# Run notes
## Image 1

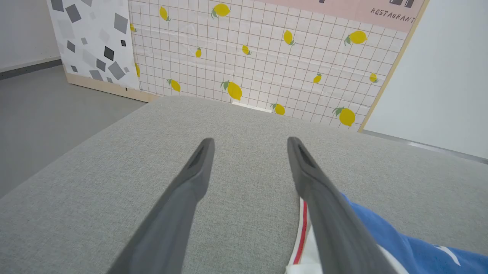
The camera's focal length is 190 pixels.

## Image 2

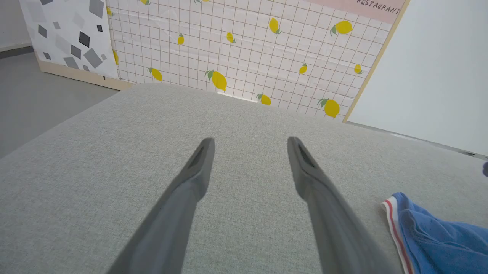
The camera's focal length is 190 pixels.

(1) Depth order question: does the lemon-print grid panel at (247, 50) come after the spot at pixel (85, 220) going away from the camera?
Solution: yes
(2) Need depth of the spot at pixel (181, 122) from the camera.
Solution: 31.8 cm
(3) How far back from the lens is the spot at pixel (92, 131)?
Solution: 27.6 cm
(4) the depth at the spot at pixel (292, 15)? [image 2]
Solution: 75.9 cm
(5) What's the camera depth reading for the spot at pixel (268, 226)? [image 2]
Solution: 19.3 cm
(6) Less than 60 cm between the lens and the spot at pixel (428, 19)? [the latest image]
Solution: no
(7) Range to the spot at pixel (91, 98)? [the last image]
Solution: 100.8 cm
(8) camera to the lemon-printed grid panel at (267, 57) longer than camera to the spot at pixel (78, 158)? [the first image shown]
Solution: yes
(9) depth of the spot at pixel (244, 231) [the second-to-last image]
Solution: 20.1 cm
